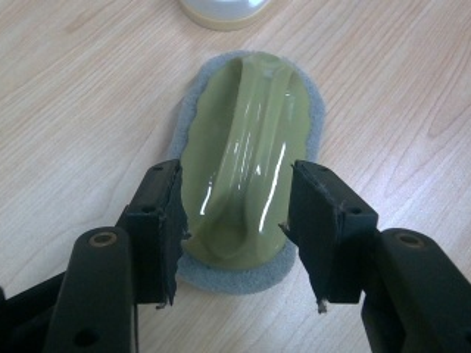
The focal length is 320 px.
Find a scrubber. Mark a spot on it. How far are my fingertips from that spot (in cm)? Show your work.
Where the fingertips would meet: at (234, 197), depth ≈ 11.4 cm
Scrubber: at (252, 113), depth ≈ 15.4 cm
Ahead = object depth - fingertip depth = 15.4 - 11.4 = 4.0 cm
Right of the fingertips ≈ 1.2 cm
Down from the fingertips ≈ -3.8 cm
Straight-line distance = sqrt(ahead^2 + right^2 + down^2) = sqrt(4.0^2 + 1.2^2 + (-3.8)^2) = 5.6 cm
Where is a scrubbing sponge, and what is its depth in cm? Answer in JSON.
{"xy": [227, 281], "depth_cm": 15.6}
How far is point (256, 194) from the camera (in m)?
0.149
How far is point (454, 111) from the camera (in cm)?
20.2
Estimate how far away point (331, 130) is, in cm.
19.9
